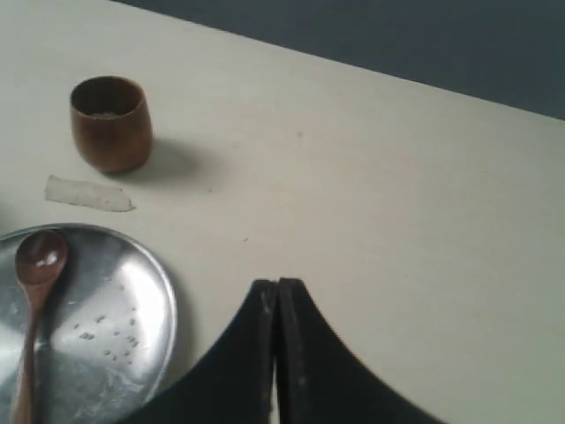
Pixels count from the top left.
Find the depth of the surface at (312, 340). (in inches) Leave out the unit. -> 3.3
Taking the surface at (202, 399) as the closer one, how much farther is the surface at (262, 175) in inches? Leave out the unit. -> 16.3
How far is the surface at (231, 115) from me, looking through this camera in inches? Leave out the unit. -> 21.0
Quick one: depth of the surface at (253, 63) in inches? Leave out the unit. -> 24.0
